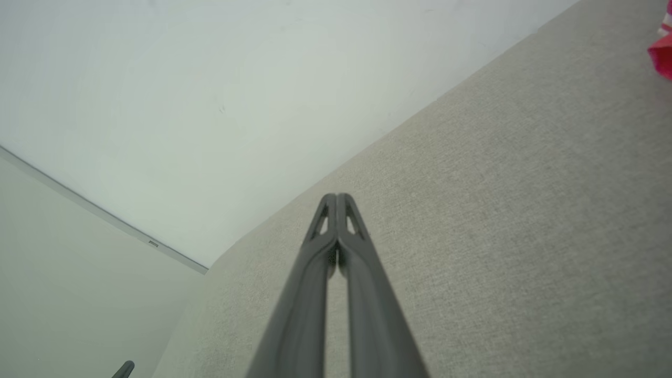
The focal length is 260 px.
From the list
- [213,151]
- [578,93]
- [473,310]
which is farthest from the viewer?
[213,151]

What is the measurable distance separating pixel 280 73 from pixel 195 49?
0.672 feet

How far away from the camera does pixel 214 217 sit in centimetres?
92.3

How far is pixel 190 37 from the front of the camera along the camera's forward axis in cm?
57.0

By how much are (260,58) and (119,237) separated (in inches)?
38.22

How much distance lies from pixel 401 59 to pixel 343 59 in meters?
0.124

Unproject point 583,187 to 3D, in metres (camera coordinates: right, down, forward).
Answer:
(0.176, 0.002, 0.174)

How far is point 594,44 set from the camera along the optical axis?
24.7 cm

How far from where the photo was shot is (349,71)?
0.570m

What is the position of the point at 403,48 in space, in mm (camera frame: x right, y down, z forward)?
(143, -286, 531)

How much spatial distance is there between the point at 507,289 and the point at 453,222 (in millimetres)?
71

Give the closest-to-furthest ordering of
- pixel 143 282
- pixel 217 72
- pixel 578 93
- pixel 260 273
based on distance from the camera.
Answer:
pixel 578 93 → pixel 260 273 → pixel 217 72 → pixel 143 282

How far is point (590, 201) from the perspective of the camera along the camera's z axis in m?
0.166

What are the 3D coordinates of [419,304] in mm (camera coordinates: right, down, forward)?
(69, 97, 206)

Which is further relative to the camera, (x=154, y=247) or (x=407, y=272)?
(x=154, y=247)

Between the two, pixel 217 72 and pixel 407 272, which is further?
pixel 217 72

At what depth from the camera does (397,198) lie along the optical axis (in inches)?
12.09

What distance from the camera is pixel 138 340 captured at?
2.986 feet

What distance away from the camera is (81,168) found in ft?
2.828

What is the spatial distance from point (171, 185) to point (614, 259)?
3.318 feet

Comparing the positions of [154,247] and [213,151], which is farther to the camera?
[154,247]

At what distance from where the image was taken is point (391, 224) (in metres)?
0.287

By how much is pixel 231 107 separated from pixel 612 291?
2.362 feet
